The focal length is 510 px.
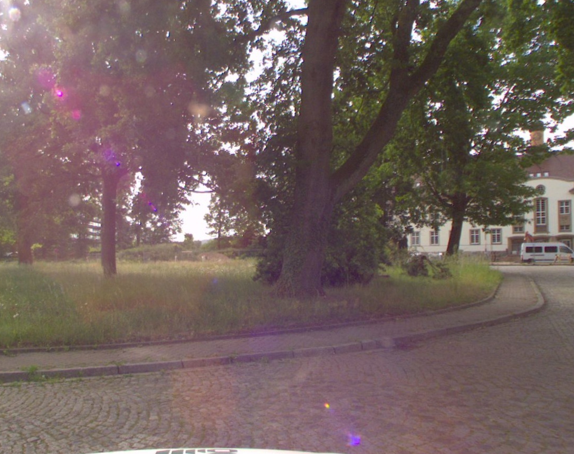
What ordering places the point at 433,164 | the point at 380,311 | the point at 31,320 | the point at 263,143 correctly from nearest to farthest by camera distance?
the point at 31,320
the point at 380,311
the point at 263,143
the point at 433,164

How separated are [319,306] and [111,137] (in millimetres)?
5882

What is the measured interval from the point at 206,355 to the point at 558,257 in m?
58.3

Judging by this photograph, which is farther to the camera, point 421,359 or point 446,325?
point 446,325

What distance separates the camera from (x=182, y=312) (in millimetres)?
10784

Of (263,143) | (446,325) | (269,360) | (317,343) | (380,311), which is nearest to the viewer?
(269,360)

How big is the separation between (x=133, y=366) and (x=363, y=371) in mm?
3275

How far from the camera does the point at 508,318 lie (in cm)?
1296

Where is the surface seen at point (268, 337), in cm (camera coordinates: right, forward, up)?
(-42, 957, -204)

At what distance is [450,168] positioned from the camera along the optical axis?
18.7 metres

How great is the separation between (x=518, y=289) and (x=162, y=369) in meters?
16.3

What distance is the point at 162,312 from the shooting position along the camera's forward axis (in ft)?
35.6

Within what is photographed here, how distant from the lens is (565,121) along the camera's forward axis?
127 ft

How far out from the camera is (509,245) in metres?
87.2

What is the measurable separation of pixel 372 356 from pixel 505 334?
134 inches

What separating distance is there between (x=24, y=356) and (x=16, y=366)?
31.4 inches

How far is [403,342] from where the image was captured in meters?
10.1

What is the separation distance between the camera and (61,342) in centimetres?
809

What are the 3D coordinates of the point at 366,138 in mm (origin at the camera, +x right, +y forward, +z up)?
(2026, 15186, 2411)

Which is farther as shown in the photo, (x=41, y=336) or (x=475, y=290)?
(x=475, y=290)

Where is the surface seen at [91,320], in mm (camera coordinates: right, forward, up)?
(-3817, 9264, -1768)

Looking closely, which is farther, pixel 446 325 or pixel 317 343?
pixel 446 325

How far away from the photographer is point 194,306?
1128 centimetres
